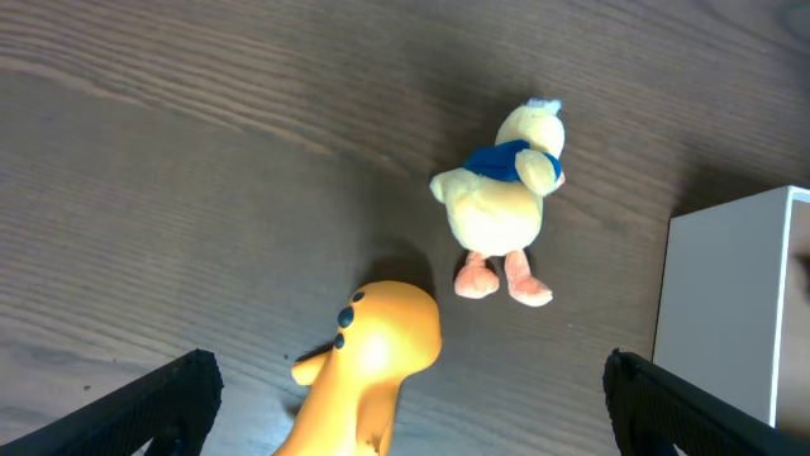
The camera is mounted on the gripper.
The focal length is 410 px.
> Estimate the position of the orange toy with respect to the gripper's fingertips: three numbers x, y, z in m, camera axes x right, y down, z forward.
(-0.012, 0.037, 0.148)
> Give me the position of the fuzzy cloth duck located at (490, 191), taking the gripper's closed fingertip point as the reference, in m along the camera axes (x right, y down, z forward).
(0.053, -0.057, 0.168)
